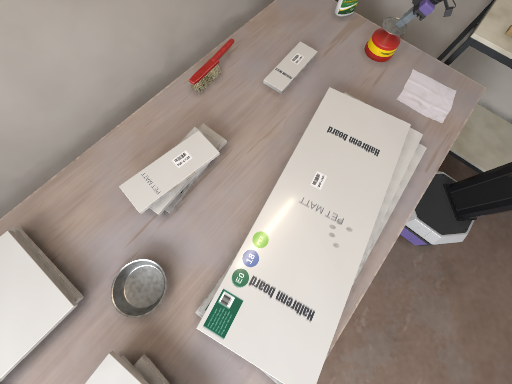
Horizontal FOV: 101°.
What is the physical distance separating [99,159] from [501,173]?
1.87 meters

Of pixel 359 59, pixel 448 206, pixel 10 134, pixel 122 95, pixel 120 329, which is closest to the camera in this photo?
pixel 120 329

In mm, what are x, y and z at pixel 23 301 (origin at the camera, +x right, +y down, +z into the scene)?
(-661, 311, 603)

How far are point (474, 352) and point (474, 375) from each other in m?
0.12

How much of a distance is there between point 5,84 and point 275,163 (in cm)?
85.9

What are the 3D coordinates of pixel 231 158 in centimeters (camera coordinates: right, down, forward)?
(-9.6, -13.1, 82.8)

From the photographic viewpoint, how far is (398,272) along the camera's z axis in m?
1.45

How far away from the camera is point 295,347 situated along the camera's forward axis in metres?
0.60

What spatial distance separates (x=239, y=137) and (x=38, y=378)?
958mm

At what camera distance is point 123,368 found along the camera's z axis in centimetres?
55.3

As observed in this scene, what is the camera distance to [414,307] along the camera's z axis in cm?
139.1

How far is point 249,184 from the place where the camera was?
0.80 metres

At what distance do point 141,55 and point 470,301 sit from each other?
7.777ft

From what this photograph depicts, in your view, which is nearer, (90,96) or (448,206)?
(90,96)

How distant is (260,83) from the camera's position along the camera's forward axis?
94.6 cm

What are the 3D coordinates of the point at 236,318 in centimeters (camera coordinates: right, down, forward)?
(-5.7, 36.7, 61.6)

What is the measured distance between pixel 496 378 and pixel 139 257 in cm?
214.8

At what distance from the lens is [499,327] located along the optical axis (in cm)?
137.9

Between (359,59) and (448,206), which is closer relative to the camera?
(359,59)

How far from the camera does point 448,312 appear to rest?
4.565 ft

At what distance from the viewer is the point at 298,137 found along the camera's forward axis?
87.1 cm

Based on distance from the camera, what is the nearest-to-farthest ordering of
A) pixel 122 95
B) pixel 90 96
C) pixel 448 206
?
pixel 90 96
pixel 122 95
pixel 448 206
